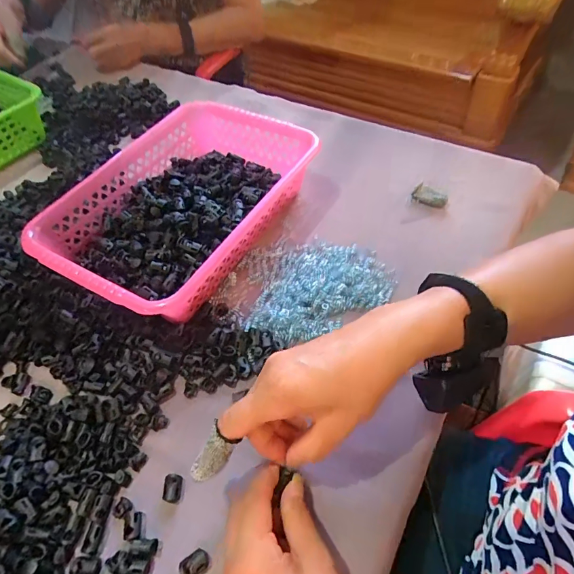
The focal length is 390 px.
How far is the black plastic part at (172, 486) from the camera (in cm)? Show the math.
Edge pixels: (175, 473), (170, 503)
Real size ~ 2.5 cm
Size in the image = sqrt((175 - 170)**2 + (503 - 473)**2) = 30 px
Depth = focal length * real size / size in the image = 390 * 2.5 / 30 = 32.5 cm
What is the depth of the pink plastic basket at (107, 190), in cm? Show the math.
Edge pixels: (249, 111), (95, 294)
Real size ~ 28.7 cm
Size in the image = sqrt((249 - 95)**2 + (294 - 111)**2) = 239 px
Depth = focal length * real size / size in the image = 390 * 28.7 / 239 = 46.8 cm
